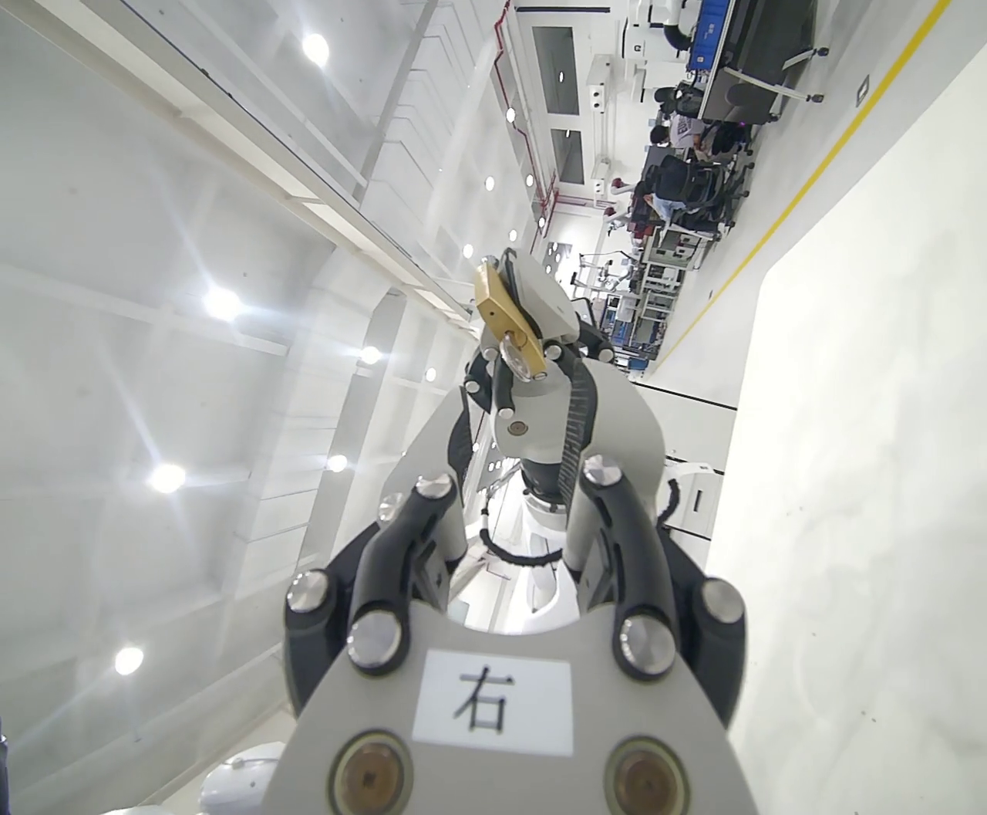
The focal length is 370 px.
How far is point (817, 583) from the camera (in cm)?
29.1
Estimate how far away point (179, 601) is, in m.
3.415
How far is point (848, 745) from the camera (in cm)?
20.0
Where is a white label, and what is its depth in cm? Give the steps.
Position in the image: (474, 700)
Edges: (418, 695), (571, 710)
Apparent size = sqrt((571 - 418)**2 + (710 - 695)**2) = 154 px
Actual size ~ 2.5 cm
Depth = focal length * actual size / apparent size = 370 * 2.5 / 154 = 6.0 cm
